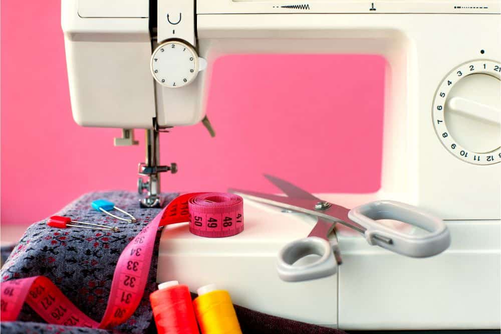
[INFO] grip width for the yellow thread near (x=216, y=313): 3 centimeters
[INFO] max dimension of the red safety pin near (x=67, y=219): 5 centimeters
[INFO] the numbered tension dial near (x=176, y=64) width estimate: 4 centimeters
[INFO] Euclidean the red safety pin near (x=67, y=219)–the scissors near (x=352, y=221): 22 centimeters
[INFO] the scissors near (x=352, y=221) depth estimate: 56 centimeters
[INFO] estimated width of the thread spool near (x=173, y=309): 3 centimeters
